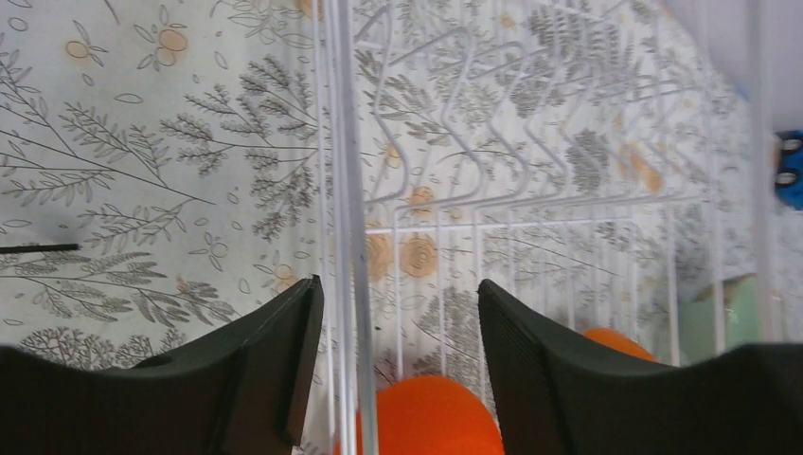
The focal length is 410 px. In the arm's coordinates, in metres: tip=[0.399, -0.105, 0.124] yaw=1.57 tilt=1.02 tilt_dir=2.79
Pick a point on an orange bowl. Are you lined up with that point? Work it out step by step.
Orange bowl: at (433, 416)
Spot straight below the gripper: (311, 271)
Error right in the picture ≈ 0.051 m
Error up in the picture ≈ -0.076 m
Picture right, in the arm's axes = (cos(yaw), sin(yaw)) = (cos(1.57), sin(1.57)) = (0.001, 1.000)
Picture up, in the arm's axes = (-sin(yaw), cos(yaw)) = (-1.000, 0.001)
Move = error right × picture right + error up × picture up = 0.051 × (0.001, 1.000) + (-0.076) × (-1.000, 0.001) = (0.076, 0.051) m
Goal = tip + move = (0.399, -0.105) + (0.076, 0.051) = (0.475, -0.054) m
Distance to move = √(0.076² + 0.051²) = 0.092 m
Lined up (within 0.02 m)? 0.092 ≥ 0.02, so no
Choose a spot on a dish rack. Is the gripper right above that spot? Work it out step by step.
Dish rack: at (530, 171)
Spot straight below the gripper: (311, 271)
Error right in the picture ≈ 0.177 m
Error up in the picture ≈ 0.078 m
Picture right, in the arm's axes = (cos(yaw), sin(yaw)) = (cos(1.57), sin(1.57)) = (0.001, 1.000)
Picture up, in the arm's axes = (-sin(yaw), cos(yaw)) = (-1.000, 0.001)
Move = error right × picture right + error up × picture up = 0.177 × (0.001, 1.000) + 0.078 × (-1.000, 0.001) = (-0.078, 0.177) m
Goal = tip + move = (0.399, -0.105) + (-0.078, 0.177) = (0.321, 0.072) m
Distance to move = √((-0.078)² + 0.177²) = 0.193 m
Lined up (within 0.02 m)? 0.193 ≥ 0.02, so no
